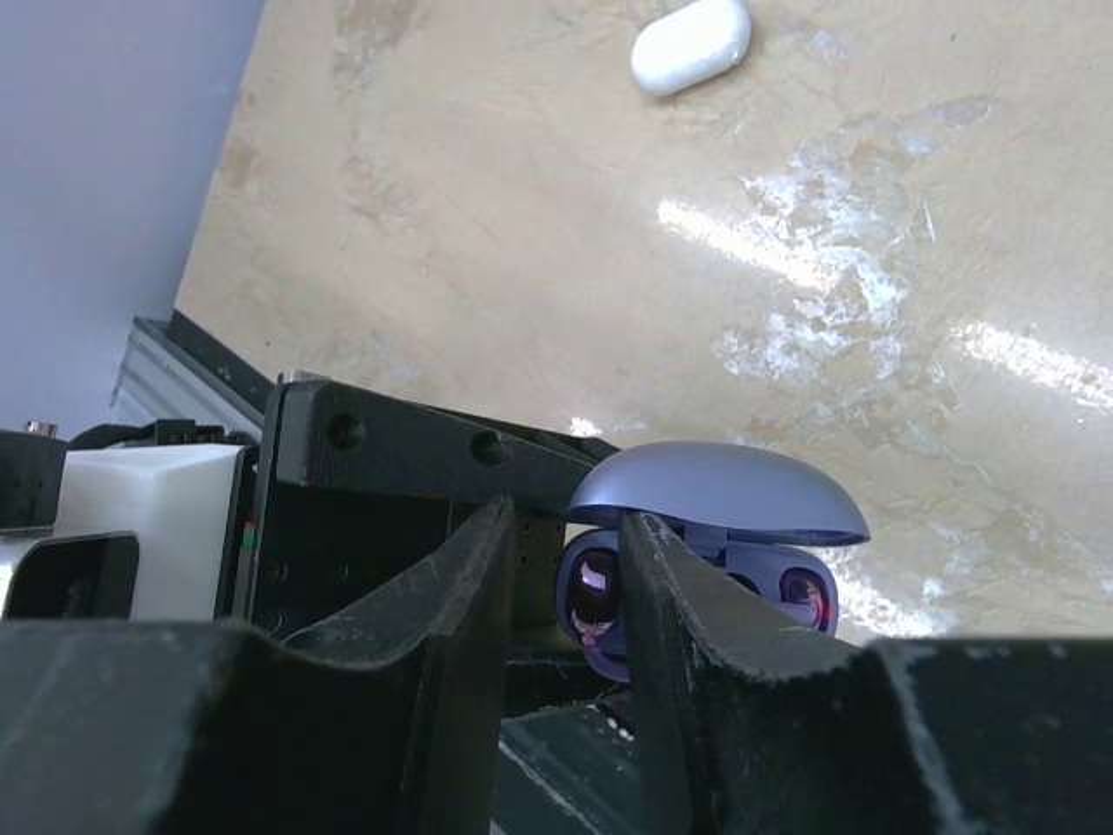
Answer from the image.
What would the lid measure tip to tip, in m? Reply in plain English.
0.056 m.
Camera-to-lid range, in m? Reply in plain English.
The lid sits about 0.136 m away.
